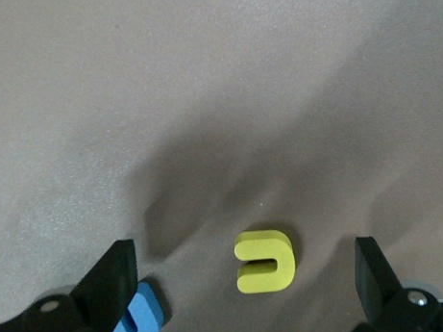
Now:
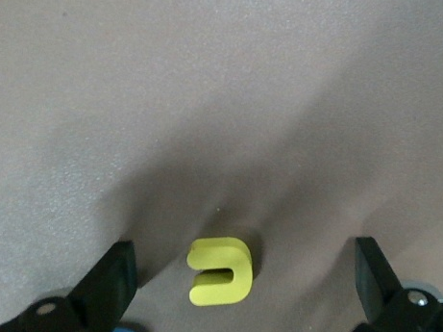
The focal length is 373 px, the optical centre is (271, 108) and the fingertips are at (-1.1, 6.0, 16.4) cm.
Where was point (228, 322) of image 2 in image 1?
[271, 308]
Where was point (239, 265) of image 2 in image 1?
[282, 256]
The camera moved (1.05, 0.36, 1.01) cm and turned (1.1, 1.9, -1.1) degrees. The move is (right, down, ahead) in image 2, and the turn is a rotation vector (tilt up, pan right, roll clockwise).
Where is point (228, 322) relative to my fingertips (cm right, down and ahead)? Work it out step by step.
Same point in image 1: (271, 308)
Lens distortion: small
Corrected for the turn = (271, 308) rotated by (-1.1, -1.9, 1.1) degrees = (255, 317)
Parallax in x = 255 − 228 = 27 px
Pixels from centre = 255 − 271 = -16 px
Depth = (focal length × move right − pixels from centre × move ahead) ÷ parallax = (373 × 1.05 − (-16) × 1.01) ÷ 27 = (391.65 − (-16.16)) ÷ 27 = 407.81 ÷ 27 = 15.1 cm
Right of the camera = (x − centre x) × depth ÷ focal length = (228 − 271) × 15.1 ÷ 373 = -1.7 cm
Down from the camera = (y − centre y) × depth ÷ focal length = (322 − 108) × 15.1 ÷ 373 = 8.7 cm
Offset = (right, down, depth) − fingertips = (-1.7, 8.7, 15.1) − (-1.1, 6.0, 16.4) = (-0.6, 2.7, -1.3) cm
Between the fingers? no
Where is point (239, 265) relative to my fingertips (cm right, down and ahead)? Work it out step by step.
Same point in image 1: (282, 256)
Lens distortion: small
Corrected for the turn = (282, 256) rotated by (-1.1, -1.9, 1.1) degrees = (267, 264)
Parallax in x = 267 − 239 = 28 px
Pixels from centre = 267 − 271 = -4 px
Depth = (focal length × move right − pixels from centre × move ahead) ÷ parallax = (373 × 1.05 − (-4) × 1.01) ÷ 28 = (391.65 − (-4.04)) ÷ 28 = 395.69 ÷ 28 = 14.1 cm
Right of the camera = (x − centre x) × depth ÷ focal length = (239 − 271) × 14.1 ÷ 373 = -1.2 cm
Down from the camera = (y − centre y) × depth ÷ focal length = (265 − 108) × 14.1 ÷ 373 = 5.9 cm
Offset = (right, down, depth) − fingertips = (-1.2, 5.9, 14.1) − (-1.1, 6.0, 16.4) = (-0.1, -0.1, -2.3) cm
Between the fingers? yes
